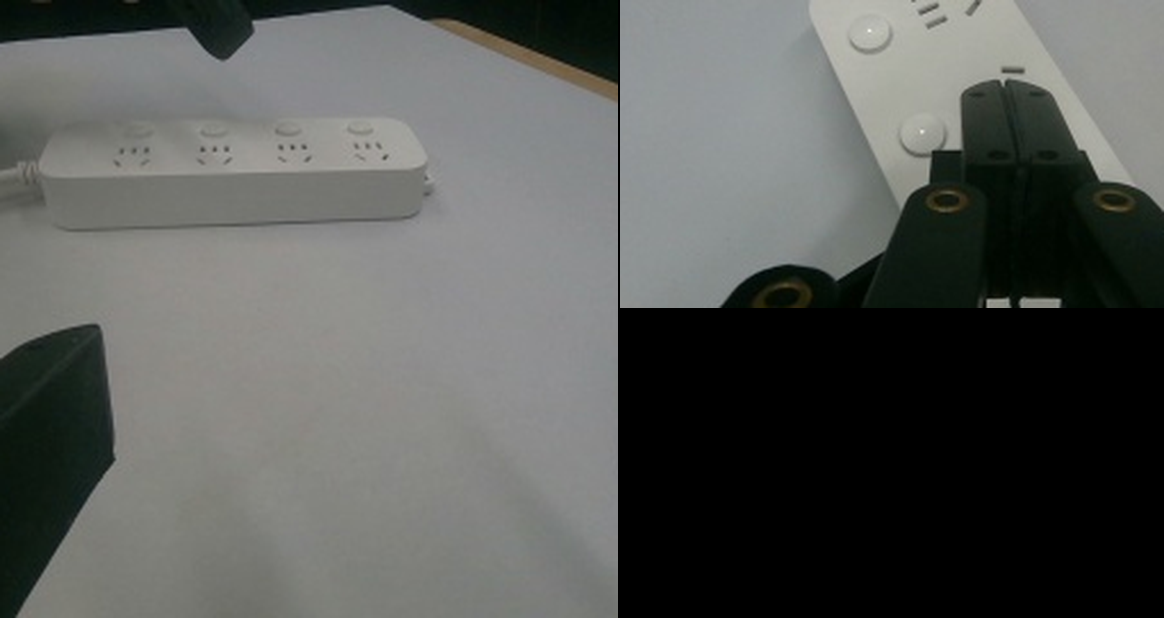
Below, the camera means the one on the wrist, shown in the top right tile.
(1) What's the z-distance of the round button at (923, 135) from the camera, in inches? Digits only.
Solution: 6.1
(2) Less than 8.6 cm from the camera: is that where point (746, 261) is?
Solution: No
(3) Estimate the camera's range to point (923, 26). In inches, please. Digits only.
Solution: 6.7
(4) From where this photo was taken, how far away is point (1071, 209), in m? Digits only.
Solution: 0.071
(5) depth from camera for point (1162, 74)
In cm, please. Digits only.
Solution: 18.2
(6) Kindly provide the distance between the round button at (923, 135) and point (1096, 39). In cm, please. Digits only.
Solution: 9.2
